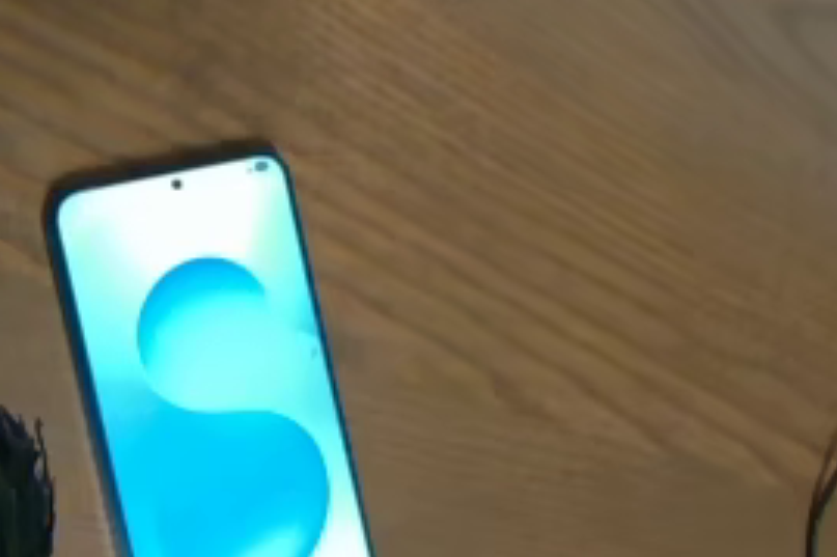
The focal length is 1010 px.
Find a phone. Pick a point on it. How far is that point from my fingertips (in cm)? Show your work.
Where the fingertips would meet: pixel (492, 511), depth ~ 9.5 cm
Phone: pixel (172, 231), depth ~ 29.4 cm
Forward = object depth - fingertip depth = 29.4 - 9.5 = 19.9 cm
Right of the fingertips ~ -9.5 cm
Down from the fingertips ~ -1.1 cm
Total distance = sqrt(forward**2 + right**2 + down**2) = sqrt(19.9**2 + (-9.5)**2 + (-1.1)**2) = 22.1 cm
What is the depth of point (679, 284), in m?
0.461
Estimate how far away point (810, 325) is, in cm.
53.2
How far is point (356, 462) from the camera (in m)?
0.335
